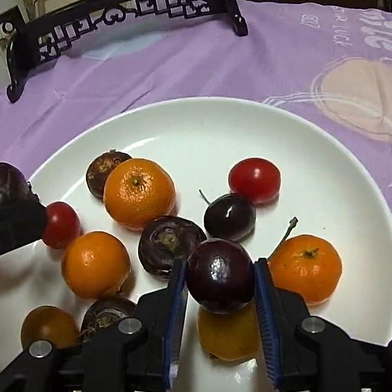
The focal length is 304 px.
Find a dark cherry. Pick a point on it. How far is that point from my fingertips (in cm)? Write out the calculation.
Where the fingertips would meet: pixel (225, 275), depth ~ 12.9 cm
Dark cherry: pixel (229, 217), depth ~ 16.8 cm
Forward = object depth - fingertip depth = 16.8 - 12.9 = 3.9 cm
Right of the fingertips ~ 0.2 cm
Down from the fingertips ~ -2.2 cm
Distance = sqrt(forward**2 + right**2 + down**2) = sqrt(3.9**2 + 0.2**2 + (-2.2)**2) = 4.5 cm
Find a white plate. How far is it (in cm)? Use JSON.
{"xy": [206, 126], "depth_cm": 23.4}
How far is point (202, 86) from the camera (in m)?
0.311
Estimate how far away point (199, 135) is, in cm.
23.5
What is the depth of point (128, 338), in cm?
7.2
